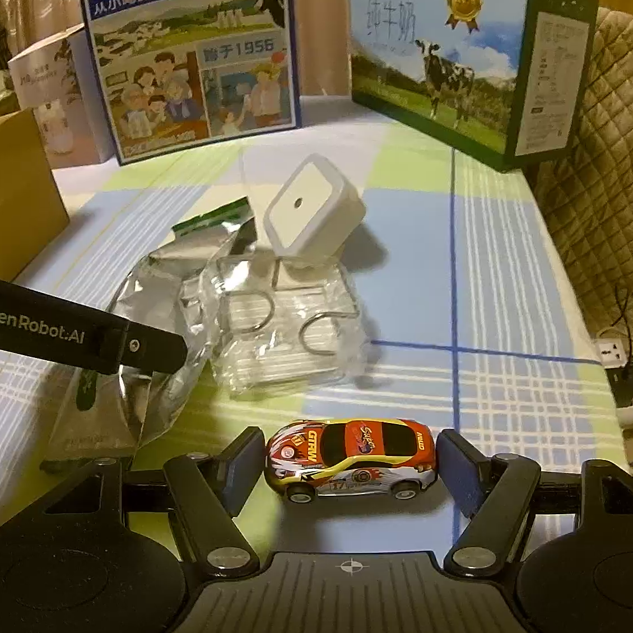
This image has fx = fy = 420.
Q1. I'm curious how wide the toy race car is. [millimetres] Roughly is fine.
A1. 25 millimetres

Q2. depth of the toy race car
[millimetres] Roughly is fine.
A2. 125 millimetres

Q3. how big is the toy race car lengthwise
[millimetres] Roughly is fine.
A3. 54 millimetres

Q4. Give the depth of the cardboard box at (478, 56) relative to the camera. [millimetres] Roughly is fine.
A4. 310 millimetres

